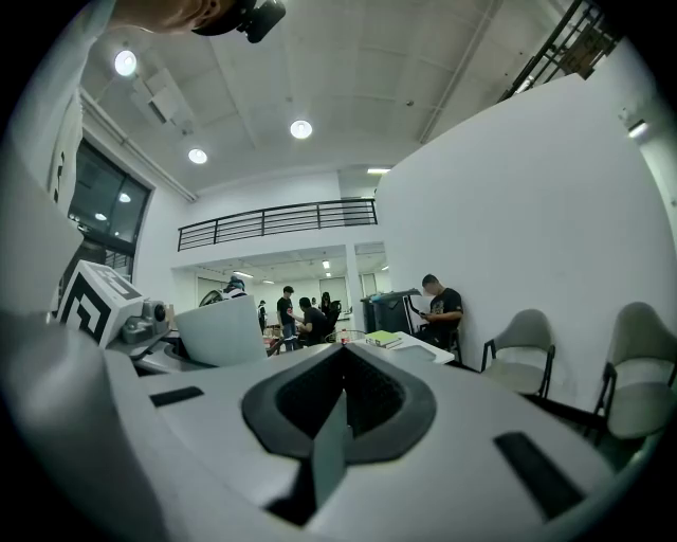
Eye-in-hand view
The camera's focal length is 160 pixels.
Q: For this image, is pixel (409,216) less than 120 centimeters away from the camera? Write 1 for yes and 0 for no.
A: 0
